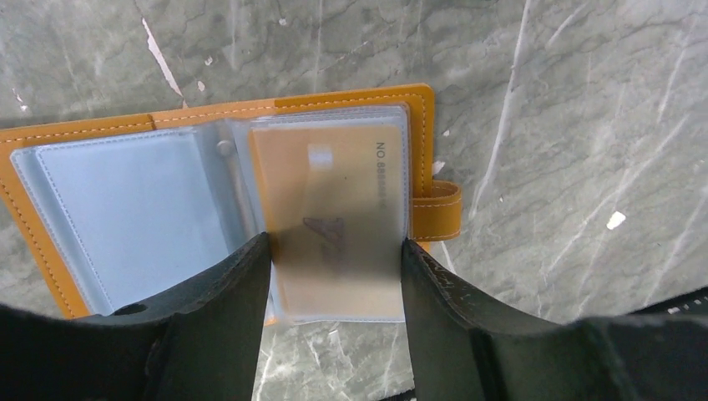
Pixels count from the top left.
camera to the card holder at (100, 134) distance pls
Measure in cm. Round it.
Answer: The depth of the card holder at (100, 134) is 13 centimeters.
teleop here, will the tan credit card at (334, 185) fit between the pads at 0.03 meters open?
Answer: no
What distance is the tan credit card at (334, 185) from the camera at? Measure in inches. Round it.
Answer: In this image, the depth of the tan credit card at (334, 185) is roughly 5 inches.
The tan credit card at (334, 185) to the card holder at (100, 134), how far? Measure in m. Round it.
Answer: Measured in 3D, the distance from the tan credit card at (334, 185) to the card holder at (100, 134) is 0.08 meters.
